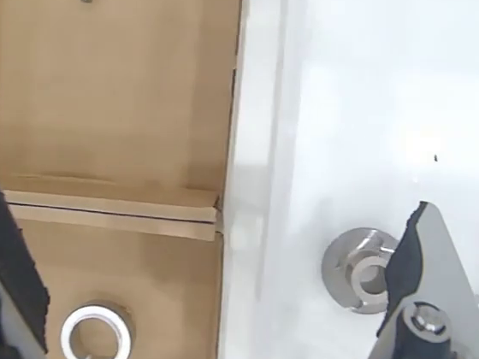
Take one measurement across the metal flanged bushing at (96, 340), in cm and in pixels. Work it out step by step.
Physical size ≈ 5.1 cm
Edge pixels: (60, 340), (133, 340)
Apparent size = 133 - 60 = 73 px
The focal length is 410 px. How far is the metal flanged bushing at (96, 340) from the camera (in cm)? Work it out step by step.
Distance from the camera = focal length * physical size / apparent size = 410 * 5.1 / 73 = 28.6 cm
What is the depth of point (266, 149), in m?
0.270
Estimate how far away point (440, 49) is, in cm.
25.6
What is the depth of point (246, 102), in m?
0.269
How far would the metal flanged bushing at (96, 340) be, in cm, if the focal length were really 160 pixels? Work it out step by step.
Distance from the camera = focal length * physical size / apparent size = 160 * 5.1 / 73 = 11.2 cm
